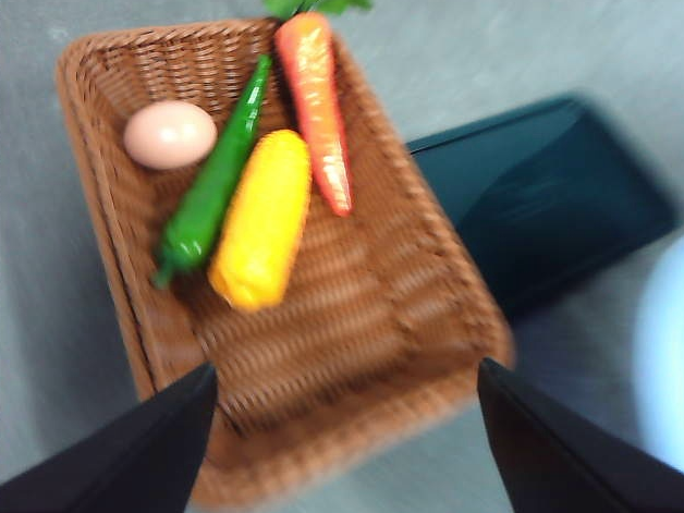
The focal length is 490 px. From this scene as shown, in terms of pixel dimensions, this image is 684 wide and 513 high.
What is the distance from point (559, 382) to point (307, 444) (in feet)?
0.650

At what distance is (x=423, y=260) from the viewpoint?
321 mm

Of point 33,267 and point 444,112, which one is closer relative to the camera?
point 33,267

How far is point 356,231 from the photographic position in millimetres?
363

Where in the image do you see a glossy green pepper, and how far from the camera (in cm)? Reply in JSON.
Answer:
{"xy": [211, 190], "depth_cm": 32.1}

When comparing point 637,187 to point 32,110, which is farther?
point 637,187

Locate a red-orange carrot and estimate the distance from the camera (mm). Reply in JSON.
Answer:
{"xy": [320, 102], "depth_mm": 350}

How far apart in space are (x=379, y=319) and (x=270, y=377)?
0.271 ft

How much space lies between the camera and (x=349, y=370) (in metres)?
0.316

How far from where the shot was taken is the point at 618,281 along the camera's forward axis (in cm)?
39.5

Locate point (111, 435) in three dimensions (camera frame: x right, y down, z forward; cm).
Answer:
(-4.0, 3.1, 8.7)

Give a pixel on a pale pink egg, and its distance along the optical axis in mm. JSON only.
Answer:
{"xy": [169, 134], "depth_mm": 327}

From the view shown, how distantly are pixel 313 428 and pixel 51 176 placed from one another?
25.3 cm

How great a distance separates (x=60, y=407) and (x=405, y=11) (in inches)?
18.10

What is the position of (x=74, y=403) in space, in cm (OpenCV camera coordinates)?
(-15.5, 8.5, 29.1)

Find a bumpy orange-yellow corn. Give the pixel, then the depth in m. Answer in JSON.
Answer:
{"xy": [263, 232], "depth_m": 0.296}

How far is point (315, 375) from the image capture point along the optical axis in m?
0.311

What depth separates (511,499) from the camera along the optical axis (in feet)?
0.341

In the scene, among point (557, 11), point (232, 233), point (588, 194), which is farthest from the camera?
point (557, 11)

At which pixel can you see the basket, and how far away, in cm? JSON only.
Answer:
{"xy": [352, 321], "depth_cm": 33.2}

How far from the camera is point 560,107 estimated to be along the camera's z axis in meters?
0.479

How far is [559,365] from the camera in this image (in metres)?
0.353
